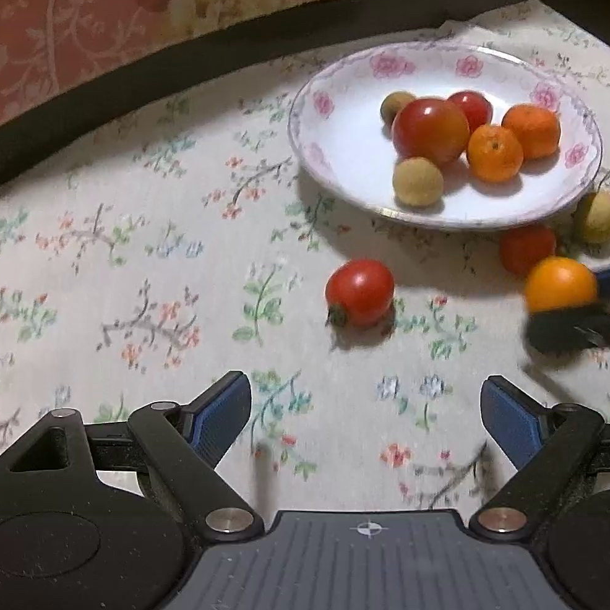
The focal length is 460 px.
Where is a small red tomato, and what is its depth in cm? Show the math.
Position in the image: (361, 286)
Endpoints: (325, 293), (393, 293)
Span in pixels = 393 − 325 = 68 px
Actual span ≈ 2.9 cm
Distance from the camera = focal length × actual span / span in pixels = 460 × 2.9 / 68 = 19.6 cm
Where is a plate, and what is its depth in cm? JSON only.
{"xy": [340, 141], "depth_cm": 26.6}
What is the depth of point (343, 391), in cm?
18.7
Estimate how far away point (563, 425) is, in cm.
9.3
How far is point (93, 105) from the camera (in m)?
0.284
